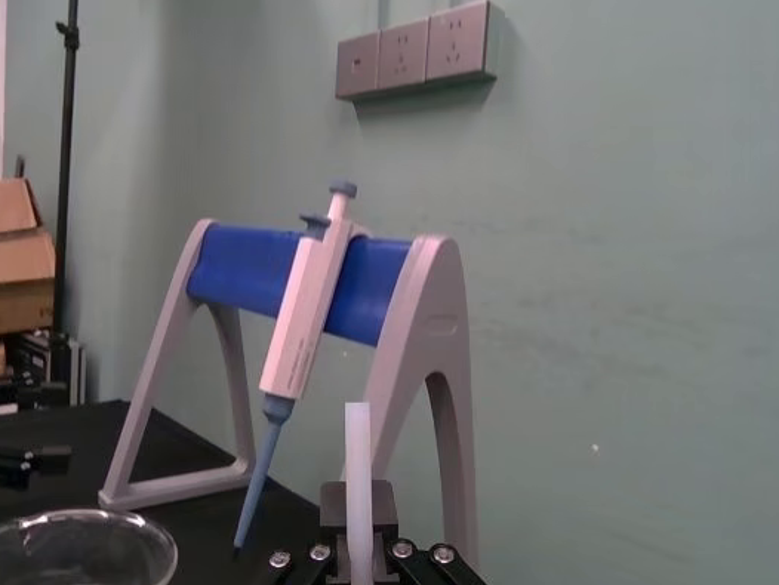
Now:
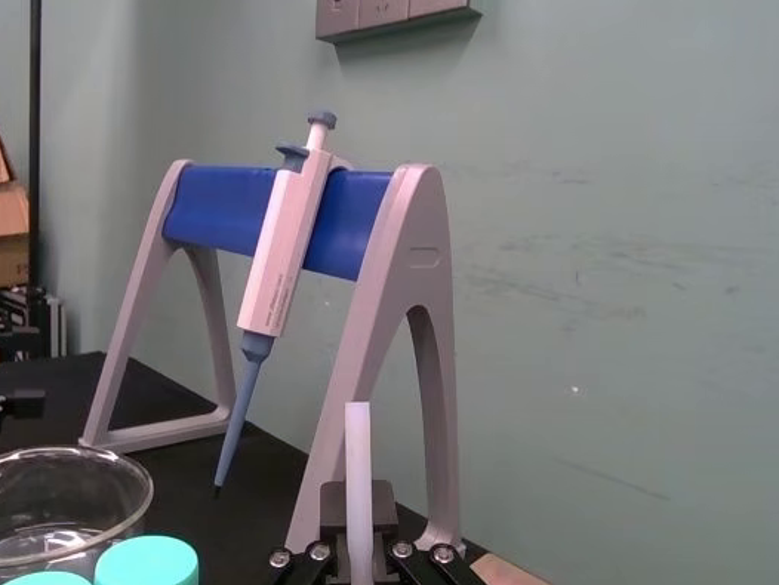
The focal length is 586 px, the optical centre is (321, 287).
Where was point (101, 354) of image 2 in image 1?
[122, 403]
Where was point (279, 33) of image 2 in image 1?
[300, 92]
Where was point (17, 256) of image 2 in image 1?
[41, 300]
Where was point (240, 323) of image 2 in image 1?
[262, 385]
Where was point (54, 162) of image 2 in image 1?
[80, 209]
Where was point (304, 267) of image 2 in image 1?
[325, 330]
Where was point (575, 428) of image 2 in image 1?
[596, 487]
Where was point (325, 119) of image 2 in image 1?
[346, 189]
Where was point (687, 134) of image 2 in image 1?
[701, 195]
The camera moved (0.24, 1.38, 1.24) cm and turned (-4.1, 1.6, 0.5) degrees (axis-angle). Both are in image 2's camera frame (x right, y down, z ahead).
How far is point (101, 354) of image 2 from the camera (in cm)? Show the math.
Match in image 1: (122, 403)
Lens distortion: small
Corrected for the turn = (122, 403) rotated by (4.1, -1.6, -0.5) degrees = (107, 363)
Shift in y = 363 - 354 = 9 px, too small to triangulate
Estimated depth ≈ 83.2 cm
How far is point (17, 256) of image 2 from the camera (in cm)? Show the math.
Match in image 1: (41, 300)
Lens distortion: small
Corrected for the turn = (41, 300) rotated by (4.1, -1.6, -0.5) degrees = (20, 260)
Shift in y = 260 - 256 = 4 px, too small to triangulate
Estimated depth ≈ 174.8 cm
